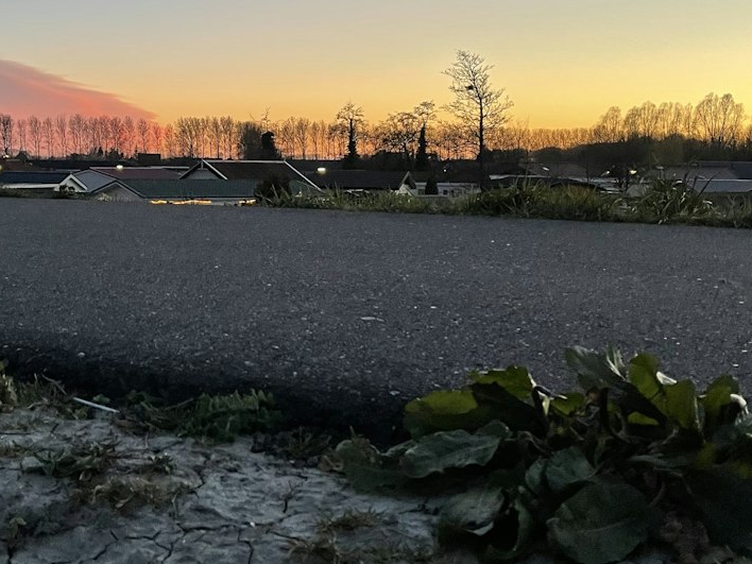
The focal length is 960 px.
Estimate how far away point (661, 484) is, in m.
0.866
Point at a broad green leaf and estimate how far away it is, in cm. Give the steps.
Pixel: (453, 451)
Opposite edges: (402, 465), (508, 434)
Span in pixels = sqrt((508 - 402)^2 + (465 - 434)^2) = 110 px
Actual span ≈ 10.9 cm
Depth = focal length * actual span / span in pixels = 960 * 10.9 / 110 = 95.1 cm
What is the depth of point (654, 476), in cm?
86.8
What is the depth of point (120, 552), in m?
0.906
